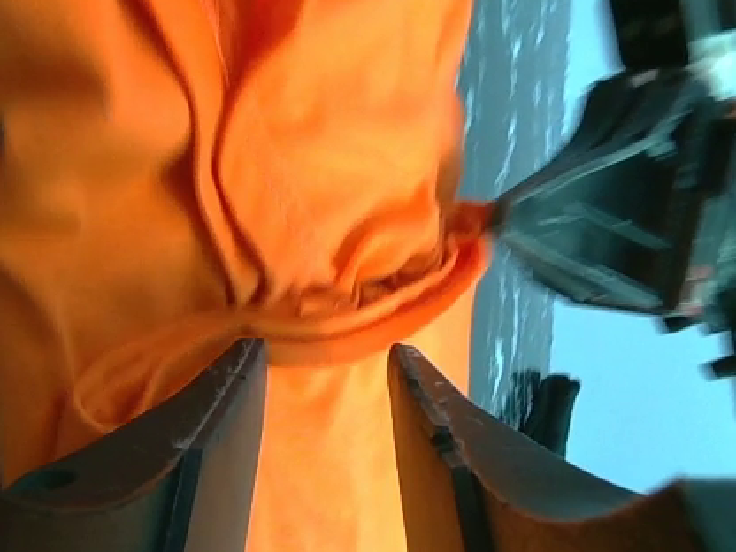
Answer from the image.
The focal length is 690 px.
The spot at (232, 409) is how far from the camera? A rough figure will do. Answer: 11 cm.
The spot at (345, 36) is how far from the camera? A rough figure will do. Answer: 16 cm.
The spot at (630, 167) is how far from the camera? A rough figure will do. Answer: 28 cm.
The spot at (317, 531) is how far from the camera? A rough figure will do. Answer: 18 cm.
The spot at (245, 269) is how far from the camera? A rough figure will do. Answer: 14 cm.
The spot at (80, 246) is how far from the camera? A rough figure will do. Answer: 11 cm.
